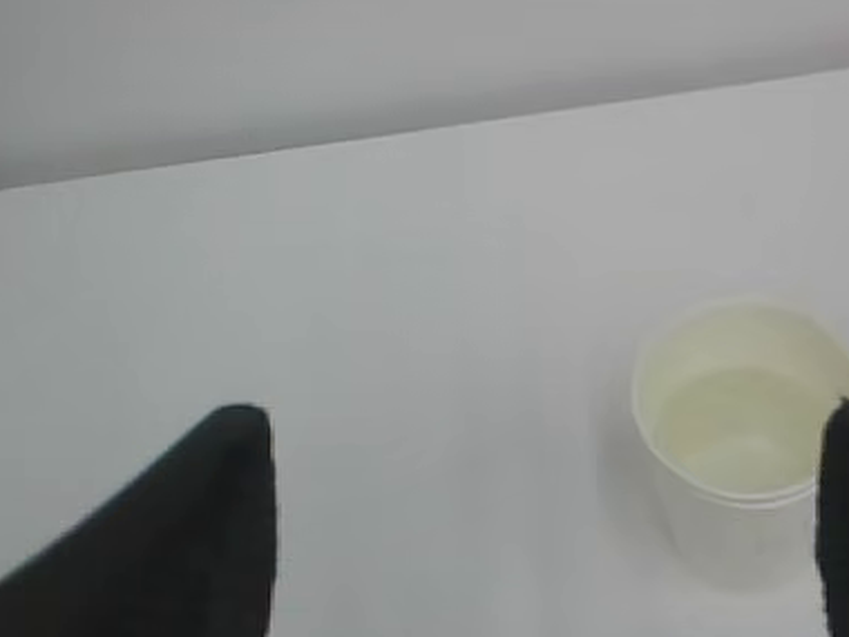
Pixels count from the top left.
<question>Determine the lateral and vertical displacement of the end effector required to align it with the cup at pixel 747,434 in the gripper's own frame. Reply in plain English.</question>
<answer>It's 8.0 cm right and 16.1 cm down in the gripper's frame.</answer>
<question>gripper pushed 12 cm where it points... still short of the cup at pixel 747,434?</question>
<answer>yes</answer>
